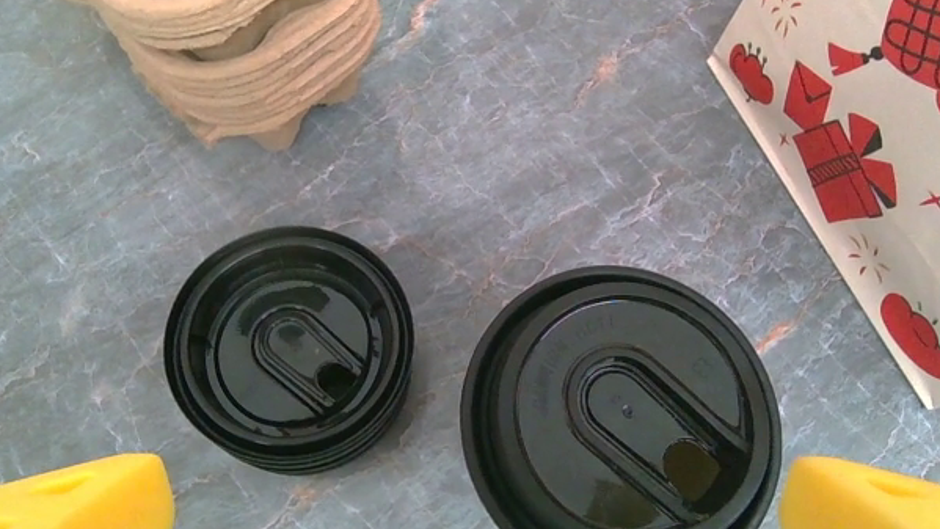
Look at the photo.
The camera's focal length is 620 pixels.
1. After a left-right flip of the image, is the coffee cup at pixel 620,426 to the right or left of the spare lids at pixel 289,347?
left
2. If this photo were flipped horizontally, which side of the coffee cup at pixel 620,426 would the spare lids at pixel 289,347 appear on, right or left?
right
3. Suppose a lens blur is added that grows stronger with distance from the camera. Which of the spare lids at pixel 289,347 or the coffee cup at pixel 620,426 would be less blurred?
the coffee cup
